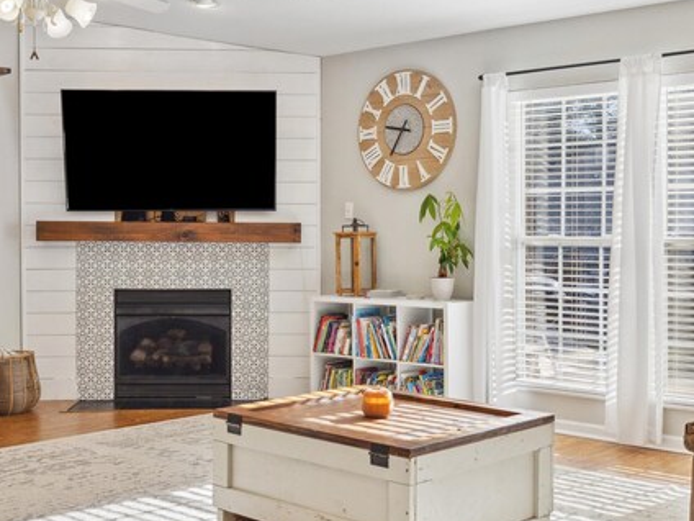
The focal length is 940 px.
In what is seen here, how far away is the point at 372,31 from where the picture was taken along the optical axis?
656cm

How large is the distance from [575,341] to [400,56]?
2.47 metres

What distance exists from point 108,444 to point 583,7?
3893 mm

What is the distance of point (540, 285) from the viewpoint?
20.5 ft

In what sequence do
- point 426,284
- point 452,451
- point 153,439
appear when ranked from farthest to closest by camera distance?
point 426,284 → point 153,439 → point 452,451

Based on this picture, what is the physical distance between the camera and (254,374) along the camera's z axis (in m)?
7.21

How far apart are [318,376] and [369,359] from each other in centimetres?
50

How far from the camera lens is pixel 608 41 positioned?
233 inches

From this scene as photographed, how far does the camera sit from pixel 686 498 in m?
4.52

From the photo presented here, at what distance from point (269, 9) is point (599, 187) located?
7.90ft

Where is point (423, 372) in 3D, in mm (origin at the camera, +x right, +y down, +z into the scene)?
(527, 779, 6538)

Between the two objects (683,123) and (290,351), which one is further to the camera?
(290,351)

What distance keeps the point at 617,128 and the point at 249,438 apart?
3307mm

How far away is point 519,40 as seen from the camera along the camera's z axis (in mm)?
6325

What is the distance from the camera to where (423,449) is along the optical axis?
3203 mm

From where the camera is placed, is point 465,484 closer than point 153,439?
Yes

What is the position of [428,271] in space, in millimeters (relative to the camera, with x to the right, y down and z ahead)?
(585, 77, 6818)

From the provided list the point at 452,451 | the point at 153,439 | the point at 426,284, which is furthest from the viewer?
the point at 426,284

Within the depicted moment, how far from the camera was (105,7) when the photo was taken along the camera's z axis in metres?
6.44

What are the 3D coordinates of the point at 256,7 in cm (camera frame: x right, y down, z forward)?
(-59, -165, 607)

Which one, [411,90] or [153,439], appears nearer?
[153,439]

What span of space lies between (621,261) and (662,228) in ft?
0.98

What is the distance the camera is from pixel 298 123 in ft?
24.0
